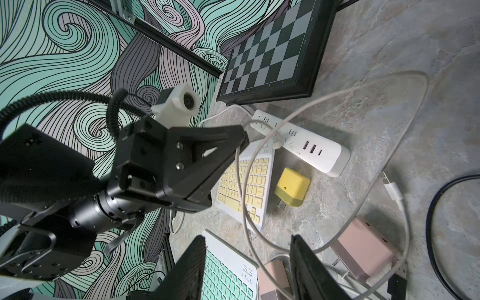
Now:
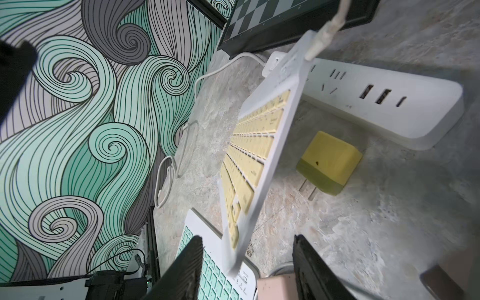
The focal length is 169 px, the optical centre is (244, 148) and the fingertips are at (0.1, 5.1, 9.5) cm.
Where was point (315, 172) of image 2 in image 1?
[284, 193]
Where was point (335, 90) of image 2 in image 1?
[292, 142]
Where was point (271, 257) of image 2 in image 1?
[266, 254]
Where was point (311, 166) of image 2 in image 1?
[282, 190]
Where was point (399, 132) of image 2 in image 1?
[320, 169]
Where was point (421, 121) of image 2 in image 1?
[327, 163]
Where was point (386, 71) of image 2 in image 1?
[313, 134]
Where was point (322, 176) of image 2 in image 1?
[288, 196]
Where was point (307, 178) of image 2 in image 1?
[281, 198]
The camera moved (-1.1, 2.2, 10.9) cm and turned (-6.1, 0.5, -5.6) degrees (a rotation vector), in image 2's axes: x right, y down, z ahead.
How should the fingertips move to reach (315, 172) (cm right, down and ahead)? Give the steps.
In image 1: (284, 193)
Lens distortion: small
With the camera's turn undone = (284, 193) rotated by (6.1, -0.5, 5.6) degrees = (278, 178)
Disparity in x = 278 - 315 = -37 px
Pixels from centre = 278 - 244 = 34 px
Depth = (focal length * move right - pixels from centre * move ahead) / disparity = (169 * (-1.1) - 34 * 10.9) / (-37) = (-185.9 - 370.6) / (-37) = -556.5 / (-37) = 15.0 cm
Right of the camera ≈ 6.4 cm
Down from the camera ≈ 2.0 cm
From the fingertips = (right, down, depth) - fingertips = (6.4, 2.0, 15.0) - (0.1, 5.1, 9.5) = (6.3, -3.1, 5.5) cm
Would closing now pinch that exact spot? no
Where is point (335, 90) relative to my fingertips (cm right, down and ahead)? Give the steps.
In image 1: (292, 142)
Lens distortion: small
With the camera's turn undone = (292, 142) rotated by (6.1, -0.5, 5.6) degrees = (292, 129)
Disparity in x = 292 - 335 = -43 px
Pixels from centre = 292 - 244 = 48 px
Depth = (focal length * move right - pixels from centre * move ahead) / disparity = (169 * (-1.1) - 48 * 10.9) / (-43) = (-185.9 - 523.2) / (-43) = -709.1 / (-43) = 16.5 cm
Right of the camera ≈ 8.9 cm
Down from the camera ≈ -5.3 cm
From the fingertips = (right, down, depth) - fingertips = (8.9, -5.3, 16.5) - (0.1, 5.1, 9.5) = (8.8, -10.4, 7.0) cm
Would closing now pinch that exact spot? no
